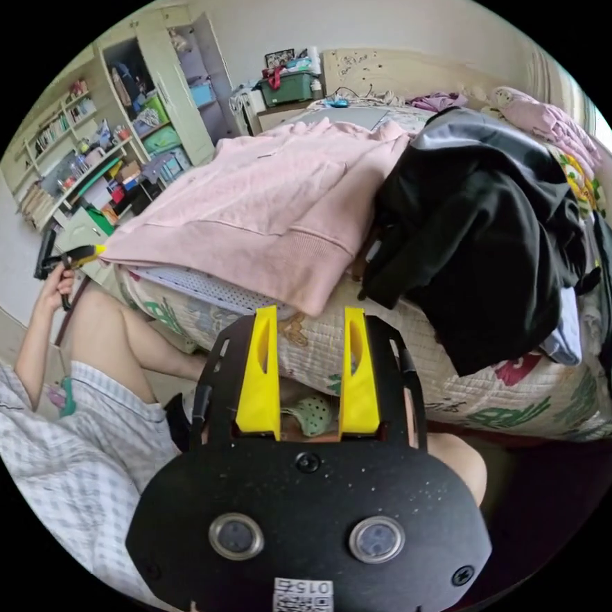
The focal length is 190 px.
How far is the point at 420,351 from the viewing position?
33.2 centimetres

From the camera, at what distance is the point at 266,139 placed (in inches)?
34.69

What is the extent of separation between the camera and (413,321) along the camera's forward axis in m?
0.32

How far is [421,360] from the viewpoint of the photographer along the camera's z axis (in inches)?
13.28

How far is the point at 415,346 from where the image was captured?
1.090 feet

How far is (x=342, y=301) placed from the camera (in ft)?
1.11

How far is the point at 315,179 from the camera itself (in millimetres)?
477
